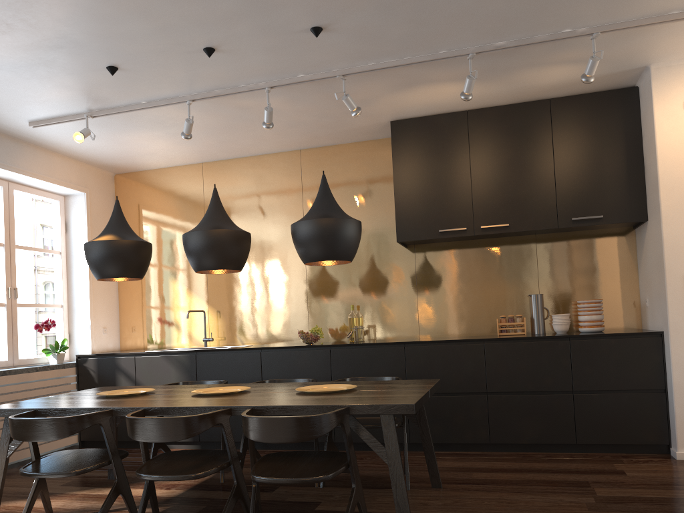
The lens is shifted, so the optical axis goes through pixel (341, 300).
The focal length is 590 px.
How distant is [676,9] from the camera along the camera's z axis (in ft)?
11.3

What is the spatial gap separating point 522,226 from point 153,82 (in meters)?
2.99

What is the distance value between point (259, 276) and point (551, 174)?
9.40 feet

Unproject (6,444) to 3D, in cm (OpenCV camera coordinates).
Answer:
(-191, 82, 336)

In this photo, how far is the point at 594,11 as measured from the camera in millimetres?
3411

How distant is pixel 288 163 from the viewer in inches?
230

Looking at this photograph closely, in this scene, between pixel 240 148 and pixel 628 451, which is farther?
pixel 240 148

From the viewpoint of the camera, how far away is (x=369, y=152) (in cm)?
562

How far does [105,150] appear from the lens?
5.54m

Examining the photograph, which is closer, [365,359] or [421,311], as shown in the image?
[365,359]

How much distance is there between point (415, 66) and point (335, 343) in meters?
2.32

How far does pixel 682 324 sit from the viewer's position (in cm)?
411

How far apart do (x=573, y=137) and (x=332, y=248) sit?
2.58 meters

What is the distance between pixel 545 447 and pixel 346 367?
5.47 ft

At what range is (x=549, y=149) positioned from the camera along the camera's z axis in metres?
4.73

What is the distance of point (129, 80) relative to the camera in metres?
4.03

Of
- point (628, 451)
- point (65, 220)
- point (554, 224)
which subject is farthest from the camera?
point (65, 220)

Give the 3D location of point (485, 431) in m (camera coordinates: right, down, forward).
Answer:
(1.11, 1.01, 4.60)

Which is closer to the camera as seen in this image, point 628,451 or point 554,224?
point 628,451

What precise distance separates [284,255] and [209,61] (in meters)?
2.32

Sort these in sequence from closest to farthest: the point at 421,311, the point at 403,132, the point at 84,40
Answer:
the point at 84,40
the point at 403,132
the point at 421,311

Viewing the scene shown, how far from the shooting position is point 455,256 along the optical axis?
5.38m

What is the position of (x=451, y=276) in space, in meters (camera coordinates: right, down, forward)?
(1.00, -0.23, 5.39)
